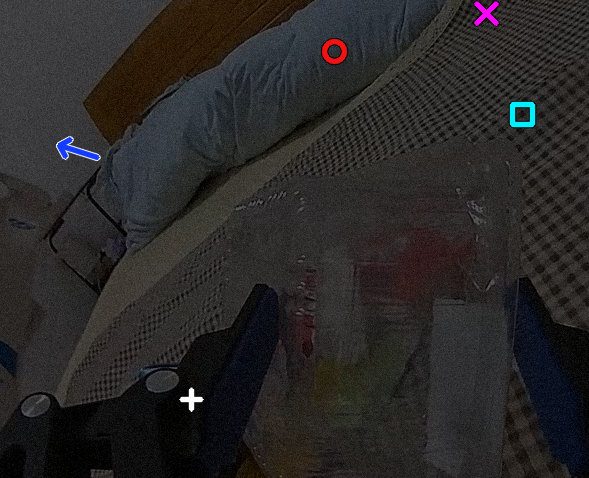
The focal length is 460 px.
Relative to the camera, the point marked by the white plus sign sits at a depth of 3.2 in.
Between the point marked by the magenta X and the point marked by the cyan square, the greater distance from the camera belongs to the point marked by the magenta X.
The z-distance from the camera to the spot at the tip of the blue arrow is 90.6 in.
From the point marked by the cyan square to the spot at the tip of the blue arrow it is 97.3 in.
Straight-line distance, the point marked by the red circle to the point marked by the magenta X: 13.3 in.
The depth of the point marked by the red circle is 35.7 in.
